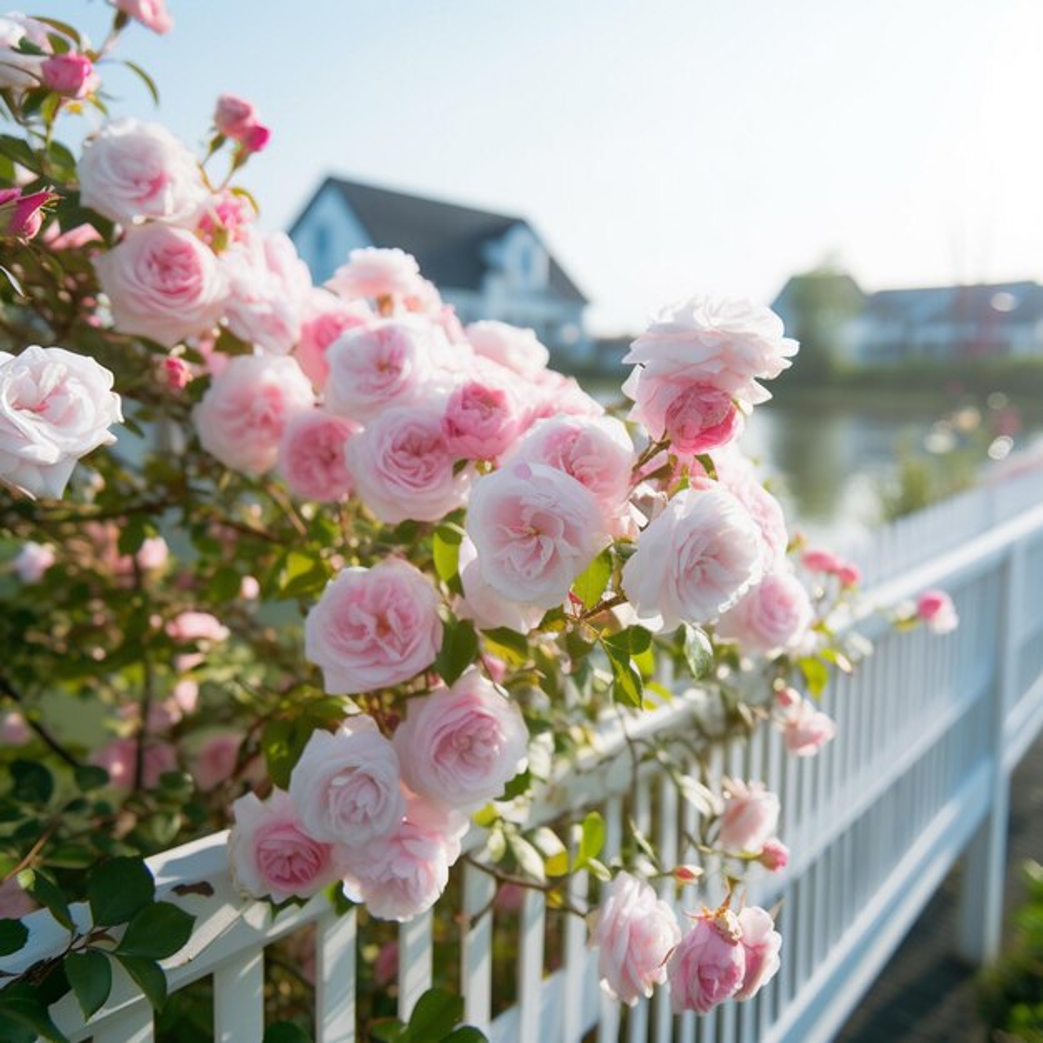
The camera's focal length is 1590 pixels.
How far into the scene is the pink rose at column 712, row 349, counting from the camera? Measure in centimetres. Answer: 78 centimetres
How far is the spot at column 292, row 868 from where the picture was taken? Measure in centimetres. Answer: 82 centimetres
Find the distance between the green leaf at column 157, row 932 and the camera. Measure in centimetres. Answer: 79 centimetres
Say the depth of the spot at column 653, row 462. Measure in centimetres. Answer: 81 centimetres
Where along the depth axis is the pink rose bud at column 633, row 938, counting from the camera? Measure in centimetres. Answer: 85 centimetres
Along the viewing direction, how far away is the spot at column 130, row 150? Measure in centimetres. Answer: 88 centimetres
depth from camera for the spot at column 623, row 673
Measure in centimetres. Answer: 80 centimetres
